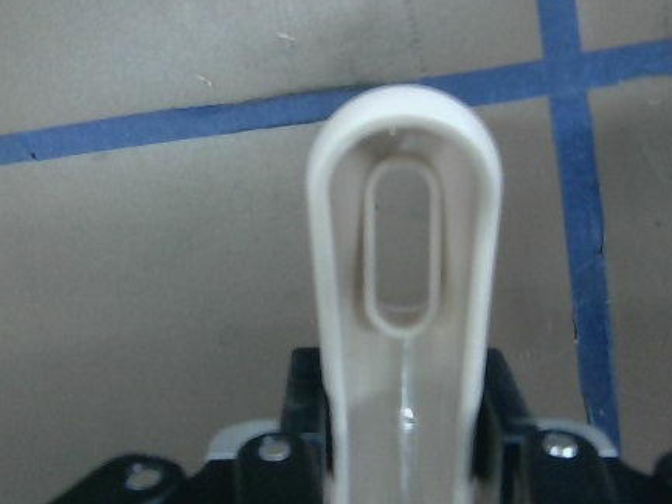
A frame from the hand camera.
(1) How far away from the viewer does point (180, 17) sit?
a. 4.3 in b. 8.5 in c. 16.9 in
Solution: b
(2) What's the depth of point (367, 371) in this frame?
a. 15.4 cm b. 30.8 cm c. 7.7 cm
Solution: a
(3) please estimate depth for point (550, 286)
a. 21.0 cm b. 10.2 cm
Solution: a
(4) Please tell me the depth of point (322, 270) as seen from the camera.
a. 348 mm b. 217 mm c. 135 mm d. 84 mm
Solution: c
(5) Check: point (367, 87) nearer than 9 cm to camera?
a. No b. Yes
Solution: a
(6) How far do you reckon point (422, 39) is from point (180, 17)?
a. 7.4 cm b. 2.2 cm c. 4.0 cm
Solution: a
